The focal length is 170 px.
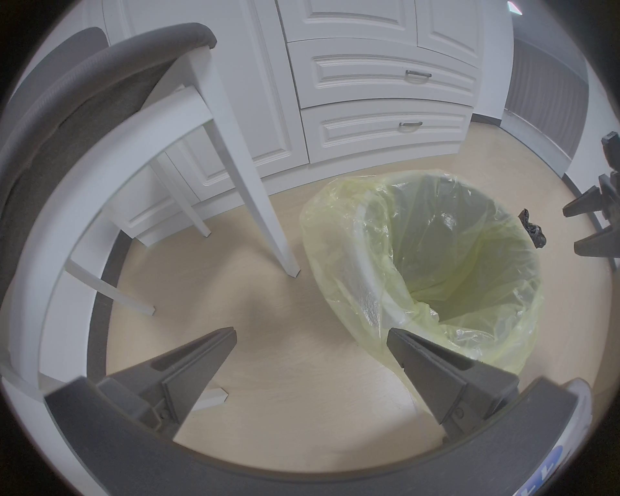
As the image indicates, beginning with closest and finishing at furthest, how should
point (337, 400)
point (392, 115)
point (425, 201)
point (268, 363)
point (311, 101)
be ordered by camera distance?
point (425, 201) < point (337, 400) < point (268, 363) < point (311, 101) < point (392, 115)

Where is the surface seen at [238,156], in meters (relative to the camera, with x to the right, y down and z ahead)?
(-0.077, -0.100, 0.159)

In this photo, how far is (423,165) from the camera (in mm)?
579

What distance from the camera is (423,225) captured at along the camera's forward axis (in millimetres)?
208

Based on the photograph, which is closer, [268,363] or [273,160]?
[268,363]

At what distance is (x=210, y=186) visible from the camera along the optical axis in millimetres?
489

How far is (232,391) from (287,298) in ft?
0.802

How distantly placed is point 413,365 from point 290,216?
499mm

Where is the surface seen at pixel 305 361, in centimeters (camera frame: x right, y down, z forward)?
(-0.8, 22.3, 29.4)

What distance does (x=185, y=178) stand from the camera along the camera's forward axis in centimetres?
43.2

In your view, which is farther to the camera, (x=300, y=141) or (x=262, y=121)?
(x=300, y=141)

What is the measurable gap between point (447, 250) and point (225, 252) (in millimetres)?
541

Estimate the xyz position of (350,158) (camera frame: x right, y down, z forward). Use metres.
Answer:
(0.150, -0.329, 0.554)

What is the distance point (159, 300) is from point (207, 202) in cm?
38.0

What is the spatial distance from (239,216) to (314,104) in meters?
0.435

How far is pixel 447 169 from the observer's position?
1.808ft

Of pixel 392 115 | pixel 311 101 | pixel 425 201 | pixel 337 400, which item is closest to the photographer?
pixel 425 201

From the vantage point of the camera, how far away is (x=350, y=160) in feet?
1.835

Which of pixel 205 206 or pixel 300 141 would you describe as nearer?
pixel 300 141

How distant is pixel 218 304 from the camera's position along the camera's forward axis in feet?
1.271

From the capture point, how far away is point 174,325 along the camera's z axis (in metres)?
0.368

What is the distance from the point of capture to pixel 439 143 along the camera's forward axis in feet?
1.818

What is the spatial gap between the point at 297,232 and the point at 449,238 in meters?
0.371
